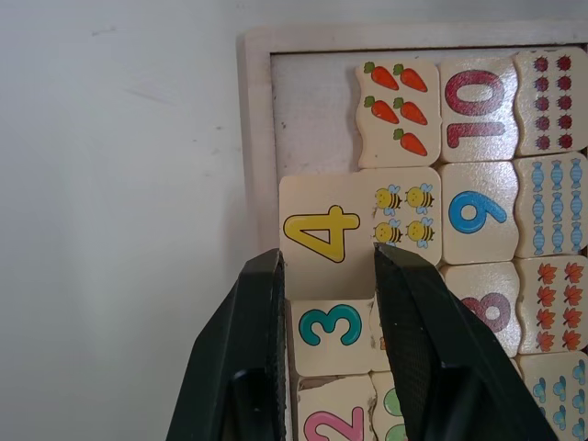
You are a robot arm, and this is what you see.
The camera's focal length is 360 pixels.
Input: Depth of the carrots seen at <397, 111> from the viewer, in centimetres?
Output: ~12.3 centimetres
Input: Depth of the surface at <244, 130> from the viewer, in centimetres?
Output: ~12.3 centimetres
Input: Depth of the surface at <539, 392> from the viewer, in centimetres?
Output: ~13.2 centimetres
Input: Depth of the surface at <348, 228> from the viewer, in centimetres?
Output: ~9.8 centimetres
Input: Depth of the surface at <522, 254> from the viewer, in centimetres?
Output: ~12.9 centimetres
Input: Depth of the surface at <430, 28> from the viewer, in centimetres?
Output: ~12.5 centimetres
